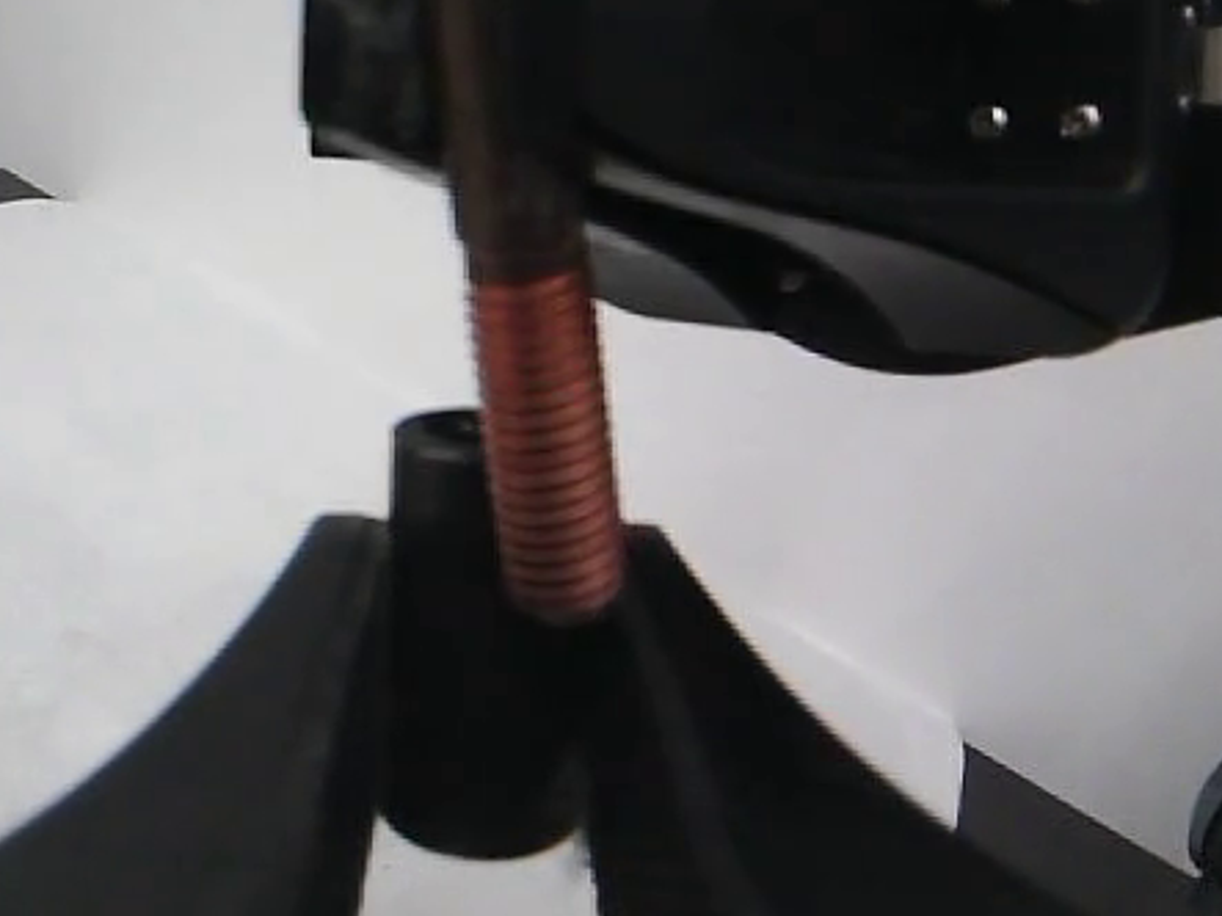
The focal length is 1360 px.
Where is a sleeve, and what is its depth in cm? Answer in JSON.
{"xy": [470, 682], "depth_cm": 10.6}
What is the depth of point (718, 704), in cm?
8.6
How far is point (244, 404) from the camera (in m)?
0.69
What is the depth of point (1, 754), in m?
0.40
